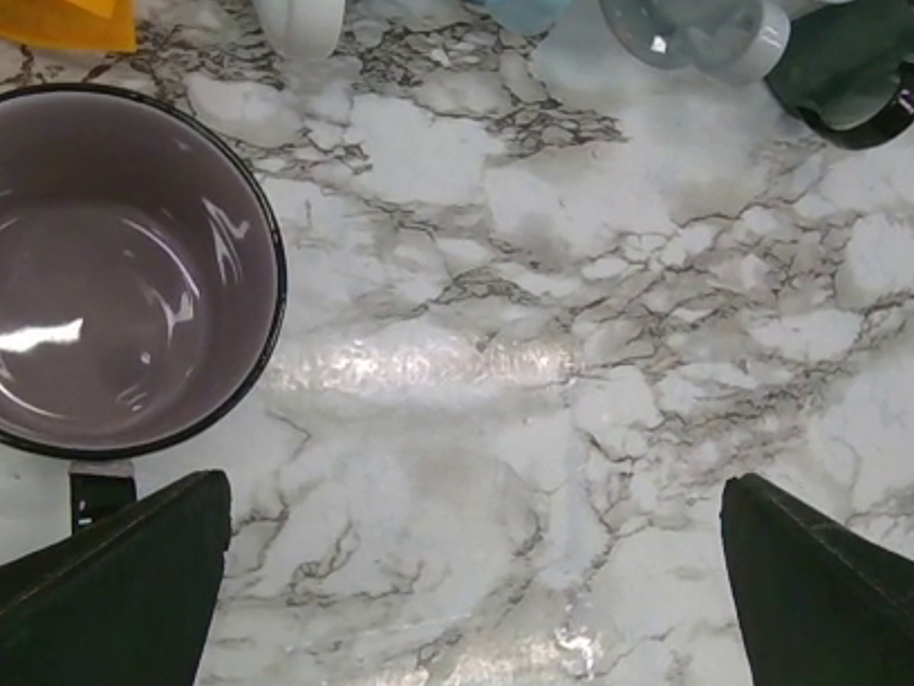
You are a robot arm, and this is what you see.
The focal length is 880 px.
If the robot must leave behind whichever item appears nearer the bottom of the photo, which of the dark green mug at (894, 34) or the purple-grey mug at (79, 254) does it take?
the dark green mug
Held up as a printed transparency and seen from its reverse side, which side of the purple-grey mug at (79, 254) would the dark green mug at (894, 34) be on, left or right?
left
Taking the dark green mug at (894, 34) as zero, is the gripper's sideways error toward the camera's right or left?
left
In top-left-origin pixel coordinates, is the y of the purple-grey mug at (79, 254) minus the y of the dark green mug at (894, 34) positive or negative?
positive
